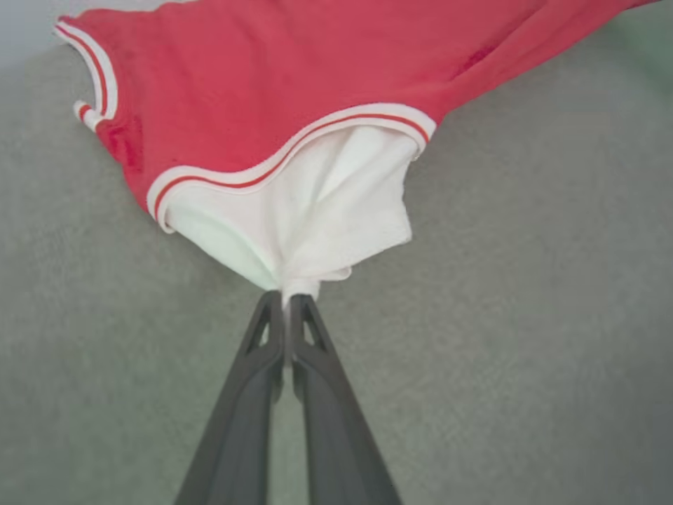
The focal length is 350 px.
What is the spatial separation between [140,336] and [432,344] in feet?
0.528

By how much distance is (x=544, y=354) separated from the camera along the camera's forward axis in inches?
8.27

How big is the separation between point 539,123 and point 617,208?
7.8 cm

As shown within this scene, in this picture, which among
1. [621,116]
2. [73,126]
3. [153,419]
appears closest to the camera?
[153,419]

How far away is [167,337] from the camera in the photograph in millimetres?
179

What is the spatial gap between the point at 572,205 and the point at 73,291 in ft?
1.035

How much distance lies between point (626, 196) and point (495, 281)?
0.405 feet

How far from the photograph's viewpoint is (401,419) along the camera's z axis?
18.7 centimetres

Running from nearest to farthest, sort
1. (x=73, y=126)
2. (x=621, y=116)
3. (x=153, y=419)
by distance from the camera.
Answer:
1. (x=153, y=419)
2. (x=73, y=126)
3. (x=621, y=116)

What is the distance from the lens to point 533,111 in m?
0.265

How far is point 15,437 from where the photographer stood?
6.08 inches

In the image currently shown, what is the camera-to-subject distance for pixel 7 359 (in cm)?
16.4

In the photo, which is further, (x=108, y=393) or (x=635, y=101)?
(x=635, y=101)

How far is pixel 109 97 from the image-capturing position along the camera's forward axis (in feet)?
0.645

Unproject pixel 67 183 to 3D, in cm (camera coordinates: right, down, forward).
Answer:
(-17.5, -4.5, 20.0)

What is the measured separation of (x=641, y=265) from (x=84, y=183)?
364 mm

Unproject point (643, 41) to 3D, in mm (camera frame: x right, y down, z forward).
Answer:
(278, -191, 322)

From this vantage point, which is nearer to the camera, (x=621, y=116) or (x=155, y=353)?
(x=155, y=353)

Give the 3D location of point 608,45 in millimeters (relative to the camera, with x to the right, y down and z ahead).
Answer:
(234, -178, 308)

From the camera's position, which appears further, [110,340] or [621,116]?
[621,116]

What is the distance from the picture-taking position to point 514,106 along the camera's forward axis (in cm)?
26.3

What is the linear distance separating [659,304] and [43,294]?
1.234 ft

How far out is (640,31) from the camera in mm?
326
